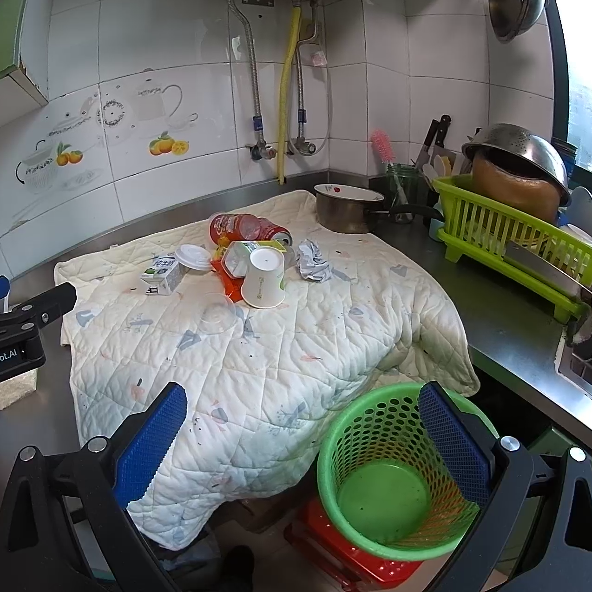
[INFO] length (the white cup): 3.8 inches.
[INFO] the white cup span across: 2.3 inches.
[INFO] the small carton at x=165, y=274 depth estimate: 19.4 inches.
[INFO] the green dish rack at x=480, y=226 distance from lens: 19.1 inches.
